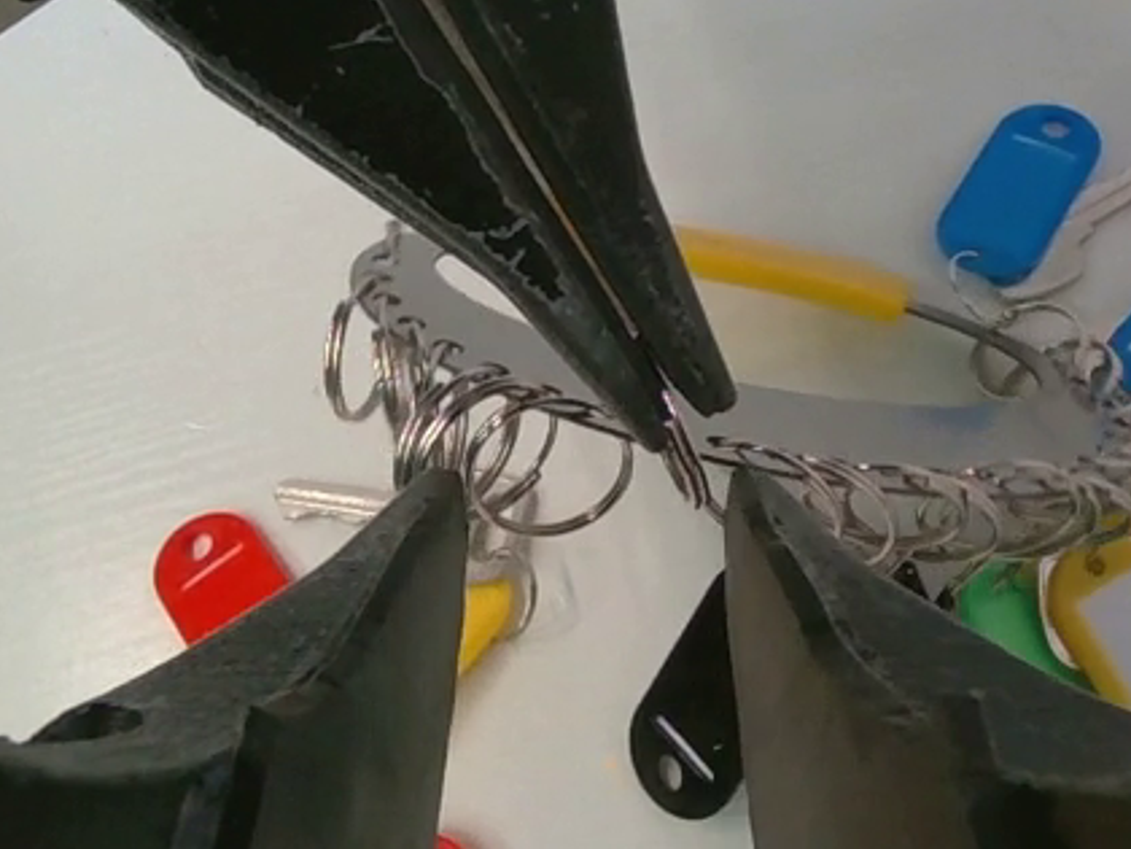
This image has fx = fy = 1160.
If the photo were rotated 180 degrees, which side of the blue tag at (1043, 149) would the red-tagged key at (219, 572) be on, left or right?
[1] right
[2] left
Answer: [1] right
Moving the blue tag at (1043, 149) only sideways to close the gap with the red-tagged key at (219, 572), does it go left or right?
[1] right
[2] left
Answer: [2] left
